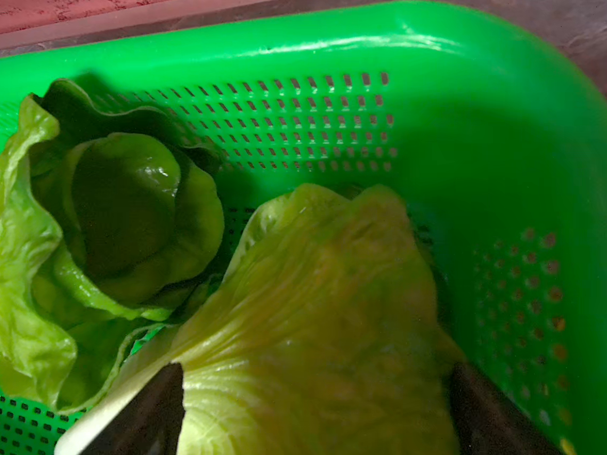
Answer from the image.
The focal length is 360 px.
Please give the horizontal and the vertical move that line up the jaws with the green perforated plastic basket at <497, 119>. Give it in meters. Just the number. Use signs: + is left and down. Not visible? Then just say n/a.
(-0.060, -0.053)
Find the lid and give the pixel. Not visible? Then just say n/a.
n/a
